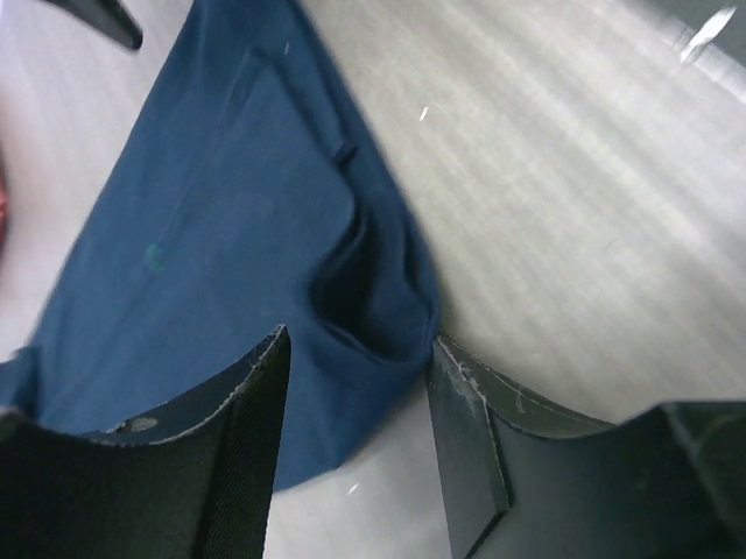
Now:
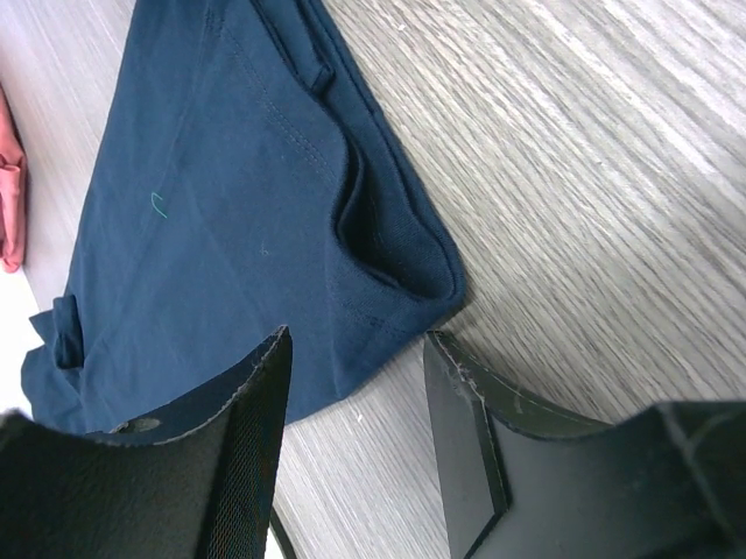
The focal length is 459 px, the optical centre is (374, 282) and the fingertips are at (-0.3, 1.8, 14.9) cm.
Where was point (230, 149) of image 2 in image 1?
[241, 210]
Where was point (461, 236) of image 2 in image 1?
[465, 305]
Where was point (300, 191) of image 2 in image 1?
[310, 254]
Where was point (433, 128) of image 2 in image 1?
[450, 202]
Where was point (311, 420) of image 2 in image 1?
[299, 492]
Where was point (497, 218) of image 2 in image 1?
[508, 290]
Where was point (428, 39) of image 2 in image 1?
[451, 123]
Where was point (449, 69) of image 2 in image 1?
[470, 150]
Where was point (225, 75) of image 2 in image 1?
[245, 141]
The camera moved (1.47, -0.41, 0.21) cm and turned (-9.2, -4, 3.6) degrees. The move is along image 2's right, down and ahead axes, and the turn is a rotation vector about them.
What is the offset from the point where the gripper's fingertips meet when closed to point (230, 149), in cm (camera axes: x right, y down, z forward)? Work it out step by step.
In image 1: (241, 210)
Lens distortion: small
With the camera's turn undone = (241, 210) rotated by (9.2, 4, -3.6) degrees = (264, 142)
Disparity in x = 264 - 230 = 34 px
Pixels from centre = 264 - 374 = -110 px
Depth = (focal length * move right - pixels from centre * move ahead) / disparity = (459 * 1.47 - (-110) * 0.21) / 34 = (674.73 - (-23.1)) / 34 = 697.83 / 34 = 20.5 cm
Right of the camera = (x - centre x) * depth / focal length = (230 - 374) * 20.5 / 459 = -6.4 cm
Down from the camera = (y - centre y) * depth / focal length = (149 - 282) * 20.5 / 459 = -5.9 cm
From the fingertips = (right, down, depth) - fingertips = (-6.4, -5.9, 20.5) - (-0.3, 1.8, 14.9) = (-6.1, -7.7, 5.6) cm
Between the fingers? no
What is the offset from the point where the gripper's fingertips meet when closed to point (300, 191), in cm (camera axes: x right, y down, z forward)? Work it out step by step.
In image 1: (310, 254)
Lens distortion: small
With the camera's turn undone = (310, 254) rotated by (9.2, 4, -3.6) degrees = (337, 182)
Disparity in x = 337 - 300 = 37 px
Pixels from centre = 337 - 374 = -37 px
Depth = (focal length * move right - pixels from centre * move ahead) / disparity = (459 * 1.47 - (-37) * 0.21) / 37 = (674.73 - (-7.77)) / 37 = 682.5 / 37 = 18.4 cm
Right of the camera = (x - centre x) * depth / focal length = (300 - 374) * 18.4 / 459 = -3.0 cm
Down from the camera = (y - centre y) * depth / focal length = (191 - 282) * 18.4 / 459 = -3.6 cm
From the fingertips = (right, down, depth) - fingertips = (-3.0, -3.6, 18.4) - (-0.3, 1.8, 14.9) = (-2.7, -5.4, 3.5) cm
Between the fingers? no
